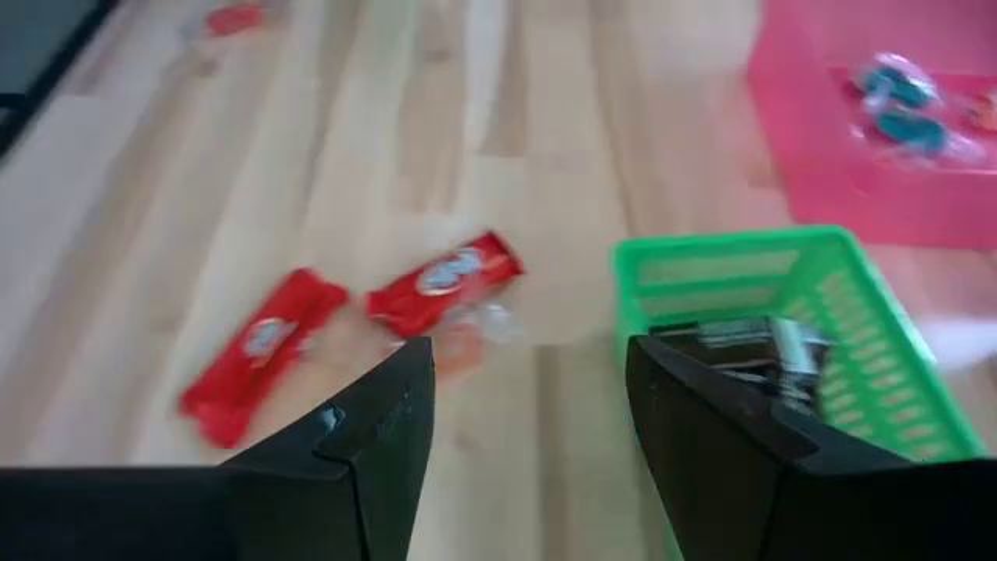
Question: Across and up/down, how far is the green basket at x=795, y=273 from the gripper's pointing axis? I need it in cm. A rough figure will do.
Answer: 13 to the right, 3 down

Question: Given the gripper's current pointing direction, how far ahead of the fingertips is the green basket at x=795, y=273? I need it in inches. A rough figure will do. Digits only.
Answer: 5

